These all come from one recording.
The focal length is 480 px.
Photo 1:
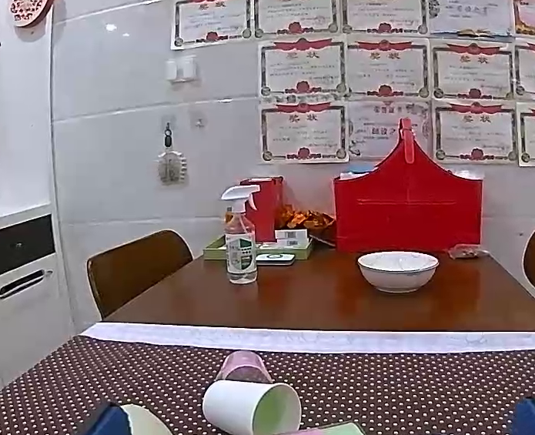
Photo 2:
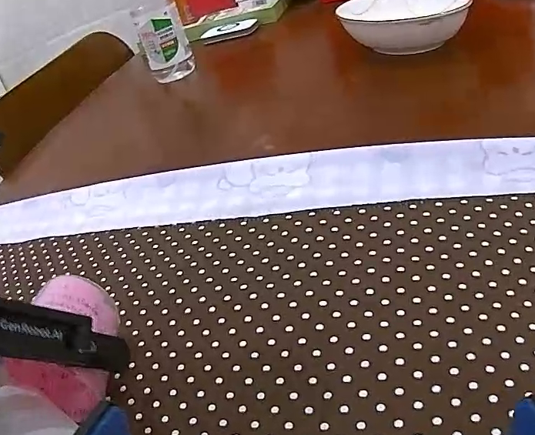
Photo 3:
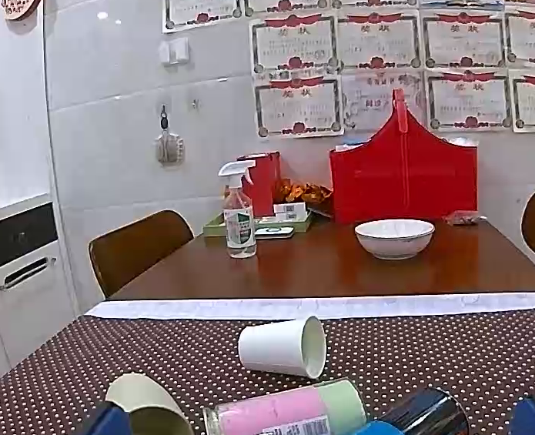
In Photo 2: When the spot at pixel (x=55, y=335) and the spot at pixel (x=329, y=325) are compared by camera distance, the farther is the spot at pixel (x=329, y=325).
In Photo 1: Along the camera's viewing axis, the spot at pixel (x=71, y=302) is 1.8 meters out.
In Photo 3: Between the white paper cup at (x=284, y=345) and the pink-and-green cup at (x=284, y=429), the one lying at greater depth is the white paper cup.
